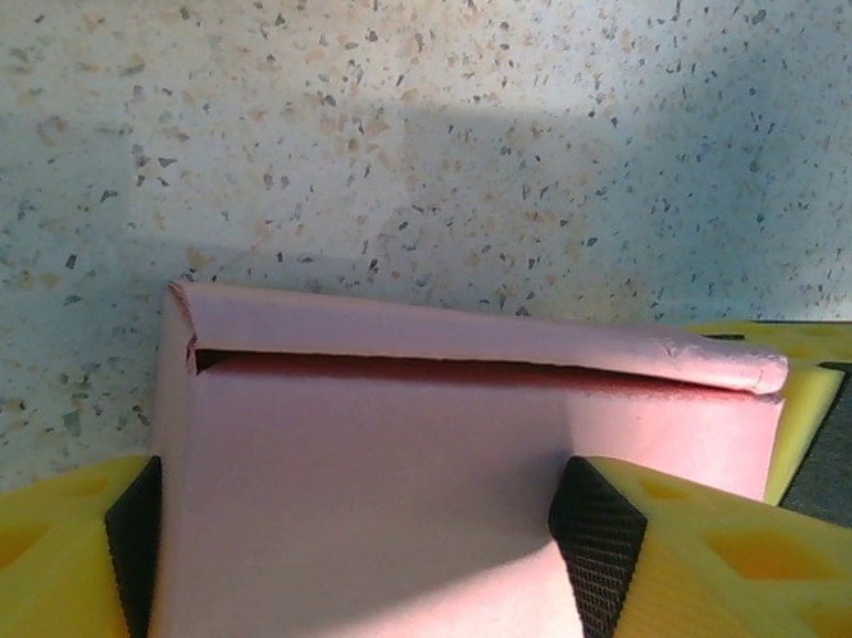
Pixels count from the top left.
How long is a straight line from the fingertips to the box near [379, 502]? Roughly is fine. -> Around 1 cm.
